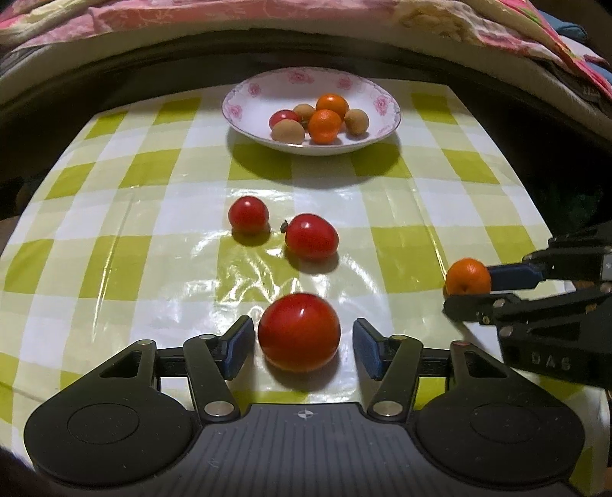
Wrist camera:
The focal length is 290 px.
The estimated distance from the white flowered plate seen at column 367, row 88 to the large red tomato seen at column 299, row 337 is 300mm.
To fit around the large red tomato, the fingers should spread 40mm.
